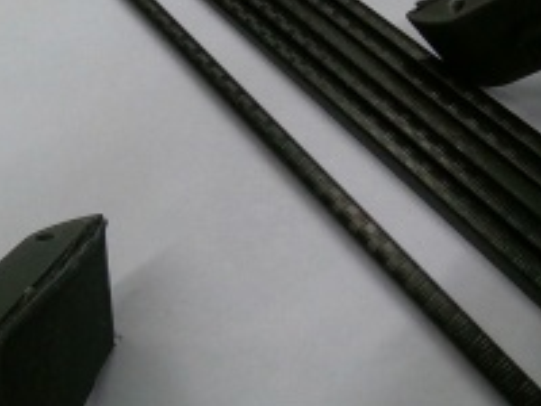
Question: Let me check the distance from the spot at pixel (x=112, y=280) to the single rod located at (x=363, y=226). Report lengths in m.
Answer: 0.048 meters

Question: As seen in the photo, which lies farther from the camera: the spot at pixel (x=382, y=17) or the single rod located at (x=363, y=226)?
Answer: the spot at pixel (x=382, y=17)

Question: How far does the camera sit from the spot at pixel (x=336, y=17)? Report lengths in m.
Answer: 0.134 meters

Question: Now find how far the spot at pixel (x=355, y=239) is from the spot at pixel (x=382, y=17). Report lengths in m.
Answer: 0.055 meters

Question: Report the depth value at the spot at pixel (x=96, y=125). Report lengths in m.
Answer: 0.124 meters

